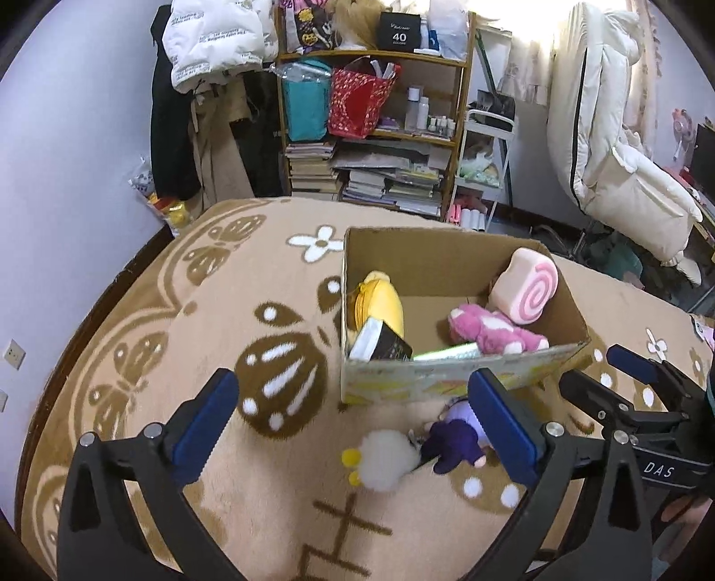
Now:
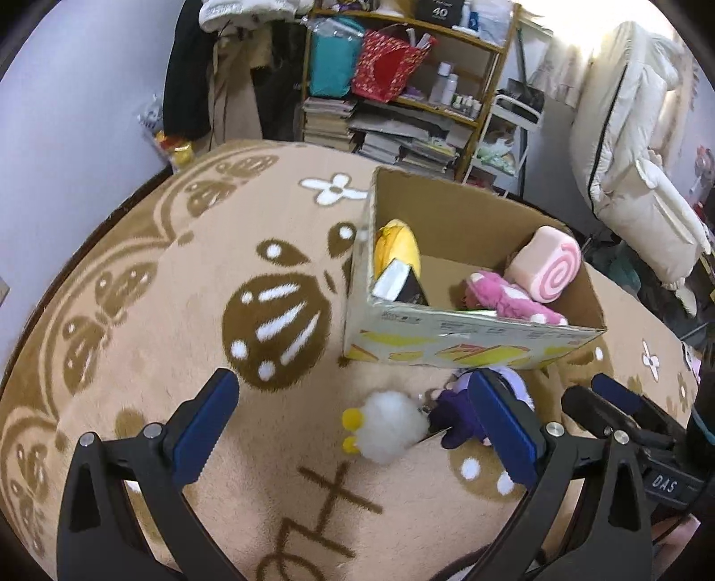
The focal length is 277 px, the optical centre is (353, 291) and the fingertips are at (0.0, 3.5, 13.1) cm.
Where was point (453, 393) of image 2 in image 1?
[444, 424]
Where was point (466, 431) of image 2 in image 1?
[456, 456]
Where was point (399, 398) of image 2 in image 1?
[393, 435]
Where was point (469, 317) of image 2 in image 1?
[437, 363]
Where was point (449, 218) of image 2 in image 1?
[423, 261]
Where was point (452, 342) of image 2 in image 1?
[433, 381]
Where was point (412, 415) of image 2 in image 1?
[405, 448]
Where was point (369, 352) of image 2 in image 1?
[362, 397]
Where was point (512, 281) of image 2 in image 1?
[494, 308]
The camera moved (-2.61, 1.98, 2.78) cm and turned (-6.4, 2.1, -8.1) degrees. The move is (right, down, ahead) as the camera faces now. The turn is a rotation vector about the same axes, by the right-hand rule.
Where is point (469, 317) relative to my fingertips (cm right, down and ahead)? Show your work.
In image 1: (437, 363)
Lens distortion: small
Corrected for the turn = (437, 363) rotated by (6.4, -2.1, 8.1) degrees = (416, 340)
Parallax in x = 416 - 469 = -53 px
Pixels from centre = 416 - 353 = 63 px
Depth = (focal length * move right - pixels from centre * move ahead) / parallax = (277 * (-2.61) - 63 * 2.78) / (-53) = (-722.97 - 175.14) / (-53) = -898.11 / (-53) = 16.9 cm
Right of the camera ~ 7.5 cm
Down from the camera ~ 1.7 cm
From the fingertips = (right, down, depth) - fingertips = (7.5, 1.7, 16.9) - (0.0, 3.5, 13.1) = (7.5, -1.8, 3.8) cm
Between the fingers? no
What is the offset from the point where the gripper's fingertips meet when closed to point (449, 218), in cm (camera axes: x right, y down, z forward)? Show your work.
In image 1: (423, 261)
Lens distortion: too large to triangulate
Depth by eye ~ 27.6 cm
Right of the camera ~ 10.2 cm
Down from the camera ~ -7.9 cm
From the fingertips = (right, down, depth) - fingertips = (10.2, -7.9, 27.6) - (0.0, 3.5, 13.1) = (10.2, -11.4, 14.5) cm
Between the fingers? no
